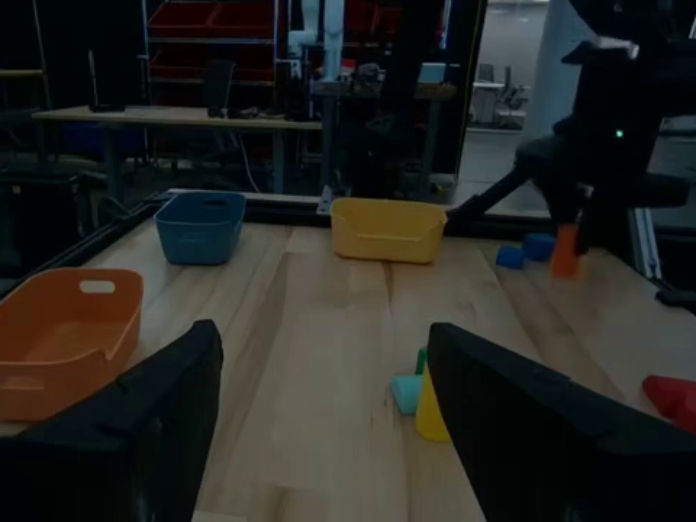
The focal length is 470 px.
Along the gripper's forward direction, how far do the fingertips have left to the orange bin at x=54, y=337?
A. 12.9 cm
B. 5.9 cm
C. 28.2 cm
C. 28.2 cm
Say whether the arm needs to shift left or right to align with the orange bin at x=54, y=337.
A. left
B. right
A. left
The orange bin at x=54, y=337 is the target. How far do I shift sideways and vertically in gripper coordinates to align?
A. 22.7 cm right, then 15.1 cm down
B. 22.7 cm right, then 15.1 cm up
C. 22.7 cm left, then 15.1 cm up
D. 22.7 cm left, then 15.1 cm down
D. 22.7 cm left, then 15.1 cm down
